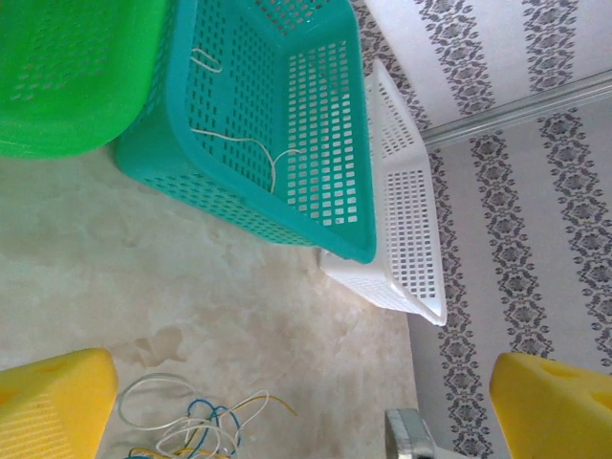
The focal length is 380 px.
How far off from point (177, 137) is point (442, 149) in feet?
2.664

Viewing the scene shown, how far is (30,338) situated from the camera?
202 mm

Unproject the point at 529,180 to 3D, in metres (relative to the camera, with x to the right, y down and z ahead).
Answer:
(0.468, -0.107, 0.760)

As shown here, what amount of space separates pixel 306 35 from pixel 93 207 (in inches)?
14.51

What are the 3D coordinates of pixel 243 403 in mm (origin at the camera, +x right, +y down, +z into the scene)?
(-49, 149, 327)

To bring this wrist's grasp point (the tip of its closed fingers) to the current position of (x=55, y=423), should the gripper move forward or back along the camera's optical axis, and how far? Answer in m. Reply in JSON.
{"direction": "back", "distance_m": 0.020}

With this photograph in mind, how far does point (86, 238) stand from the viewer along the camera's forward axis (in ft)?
0.784

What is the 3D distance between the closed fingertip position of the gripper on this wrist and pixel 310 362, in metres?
0.353

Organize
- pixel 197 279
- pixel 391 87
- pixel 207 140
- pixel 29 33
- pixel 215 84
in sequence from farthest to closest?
pixel 391 87, pixel 215 84, pixel 207 140, pixel 197 279, pixel 29 33

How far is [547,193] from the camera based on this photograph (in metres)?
0.737

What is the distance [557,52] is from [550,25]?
0.246ft

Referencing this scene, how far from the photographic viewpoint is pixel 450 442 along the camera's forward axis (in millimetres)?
734

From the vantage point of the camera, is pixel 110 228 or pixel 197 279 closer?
pixel 110 228

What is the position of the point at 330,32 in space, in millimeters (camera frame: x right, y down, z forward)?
(39, -255, 478)

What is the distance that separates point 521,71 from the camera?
0.696m

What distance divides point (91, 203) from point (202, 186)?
0.240 ft

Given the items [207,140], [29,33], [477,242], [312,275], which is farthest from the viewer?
[477,242]

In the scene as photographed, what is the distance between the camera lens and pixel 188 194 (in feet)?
0.914

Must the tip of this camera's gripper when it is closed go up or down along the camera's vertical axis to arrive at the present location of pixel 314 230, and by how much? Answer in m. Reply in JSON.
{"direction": "up", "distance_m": 0.036}

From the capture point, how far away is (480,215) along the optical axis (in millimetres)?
798

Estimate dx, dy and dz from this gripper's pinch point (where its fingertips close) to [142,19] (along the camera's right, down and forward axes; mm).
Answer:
(-79, -141, 92)

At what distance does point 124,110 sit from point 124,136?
95 millimetres

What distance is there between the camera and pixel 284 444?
36.2cm

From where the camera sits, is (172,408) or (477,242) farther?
(477,242)

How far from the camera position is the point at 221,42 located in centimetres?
40.0

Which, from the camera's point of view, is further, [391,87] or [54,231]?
[391,87]

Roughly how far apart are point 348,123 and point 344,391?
0.333 m
